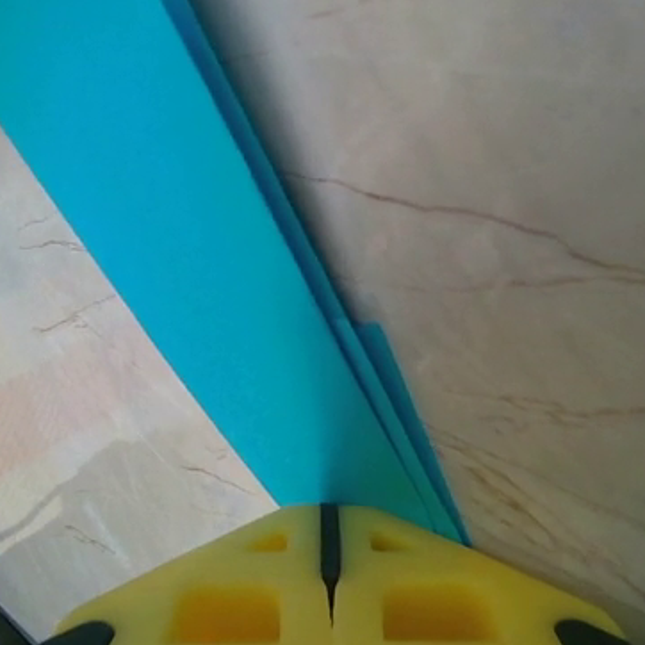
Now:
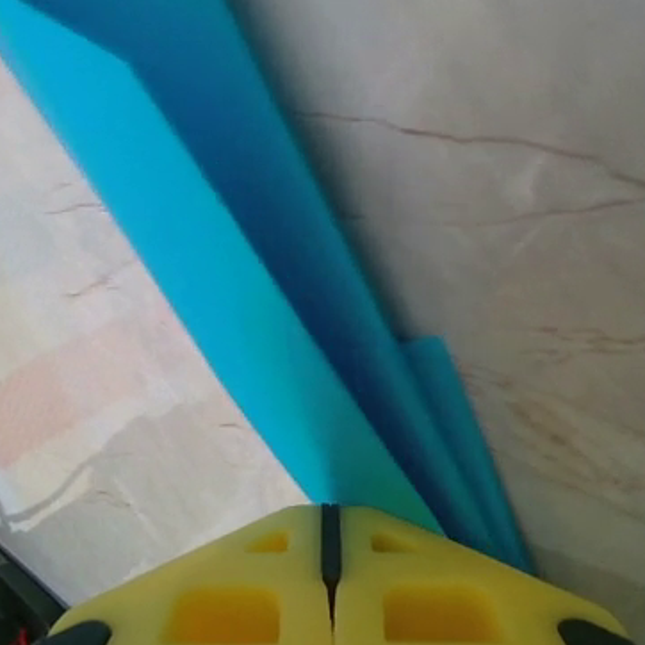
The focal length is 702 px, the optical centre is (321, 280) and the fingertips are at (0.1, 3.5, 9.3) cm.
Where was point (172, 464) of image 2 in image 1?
[139, 501]
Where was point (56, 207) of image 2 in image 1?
[29, 242]
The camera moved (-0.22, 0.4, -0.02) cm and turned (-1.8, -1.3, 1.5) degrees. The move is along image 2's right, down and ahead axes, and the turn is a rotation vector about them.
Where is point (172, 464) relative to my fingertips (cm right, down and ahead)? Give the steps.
Match in image 1: (139, 501)
Lens distortion: small, but the parallax is too slight for a reliable depth
Estimated depth ≈ 15.3 cm
Right of the camera = (x - centre x) * depth / focal length = (172 - 321) * 15.3 / 702 = -3.2 cm
Down from the camera = (y - centre y) * depth / focal length = (464 - 280) * 15.3 / 702 = 4.0 cm
From the fingertips = (right, down, depth) - fingertips = (-3.2, 4.0, 15.3) - (0.1, 3.5, 9.3) = (-3.3, 0.5, 6.0) cm
Is that point where the fingertips would close? no
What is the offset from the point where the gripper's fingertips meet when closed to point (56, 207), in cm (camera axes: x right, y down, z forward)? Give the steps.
Match in image 1: (29, 242)
Lens distortion: small
Without the rotation = (29, 242) rotated by (1.8, 1.3, -1.5) degrees = (46, 228)
Disparity in y = 228 - 207 = 21 px
Pixels from centre = 228 - 280 = -52 px
Depth = (focal length * move down - pixels from centre * move ahead) / disparity = (702 * 0.4 - (-52) * (-0.02)) / 21 = (280.8 - 1.04) / 21 = 279.76 / 21 = 13.3 cm
Right of the camera = (x - centre x) * depth / focal length = (56 - 321) * 13.3 / 702 = -5.0 cm
Down from the camera = (y - centre y) * depth / focal length = (207 - 280) * 13.3 / 702 = -1.4 cm
From the fingertips = (right, down, depth) - fingertips = (-5.0, -1.4, 13.3) - (0.1, 3.5, 9.3) = (-5.1, -4.9, 4.0) cm
Is that point where the fingertips would close? no
